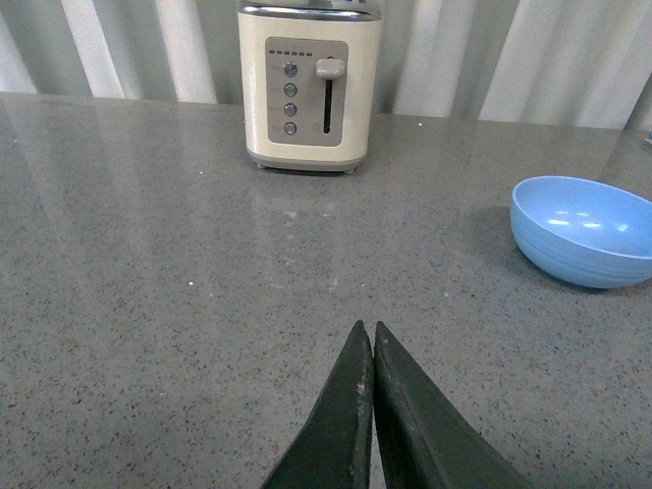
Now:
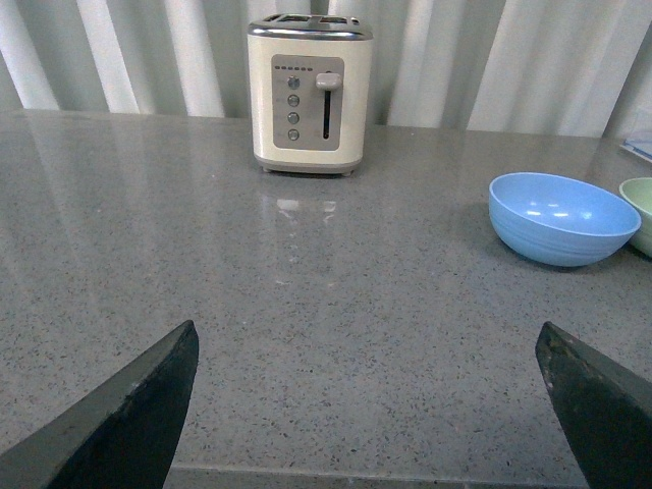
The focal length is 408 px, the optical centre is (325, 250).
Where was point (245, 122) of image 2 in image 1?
[238, 109]
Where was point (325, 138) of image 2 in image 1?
[326, 132]
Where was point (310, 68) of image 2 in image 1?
[309, 53]
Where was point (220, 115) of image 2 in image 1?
[212, 101]
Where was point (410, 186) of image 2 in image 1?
[418, 186]
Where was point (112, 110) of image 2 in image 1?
[95, 94]
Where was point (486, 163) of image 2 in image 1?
[501, 158]
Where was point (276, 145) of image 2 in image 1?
[271, 139]
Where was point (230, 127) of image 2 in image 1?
[222, 115]
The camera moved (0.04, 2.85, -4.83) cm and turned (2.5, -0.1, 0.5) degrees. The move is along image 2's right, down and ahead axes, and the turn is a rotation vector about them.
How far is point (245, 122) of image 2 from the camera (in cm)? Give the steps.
Same point in image 1: (238, 109)
Lens distortion: small
Corrected for the turn = (238, 109) rotated by (-2.5, 0.1, -0.5) degrees = (239, 129)
Shift in y = 129 - 122 = 7 px, too small to triangulate
Estimated depth ≈ 78.0 cm
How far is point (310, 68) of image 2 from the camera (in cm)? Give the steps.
Same point in image 1: (309, 53)
Lens distortion: small
Corrected for the turn = (309, 53) rotated by (-2.5, 0.1, -0.5) degrees = (308, 75)
Shift in y = 75 - 68 = 7 px, too small to triangulate
Estimated depth ≈ 46.3 cm
